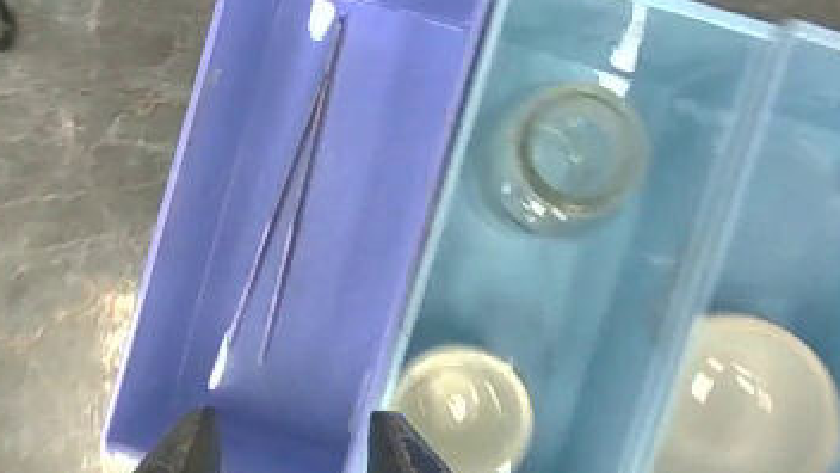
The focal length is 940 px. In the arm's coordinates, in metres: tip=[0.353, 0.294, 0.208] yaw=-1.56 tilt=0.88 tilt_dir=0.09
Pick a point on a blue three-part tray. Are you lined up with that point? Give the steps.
Blue three-part tray: pixel (831, 192)
Going straight down, the gripper lands at: (348, 363)
Gap right in the image ≈ 0.168 m
Gap up in the image ≈ 0.059 m
Image right, in the arm's axes = (cos(yaw), sin(yaw)) = (cos(-1.56), sin(-1.56)) = (0.011, -1.000)
Image up, in the arm's axes = (-sin(yaw), cos(yaw)) = (1.000, 0.011)
Move = gap right × image right + gap up × image up = 0.168 × (0.011, -1.000) + 0.059 × (1.000, 0.011) = (0.061, -0.167) m
New position = tip + move = (0.353, 0.294) + (0.061, -0.167) = (0.414, 0.127) m
Length of the move = √(0.061² + (-0.167)²) = 0.178 m
Lined up (within 0.02 m)? 0.178 ≥ 0.02, so no
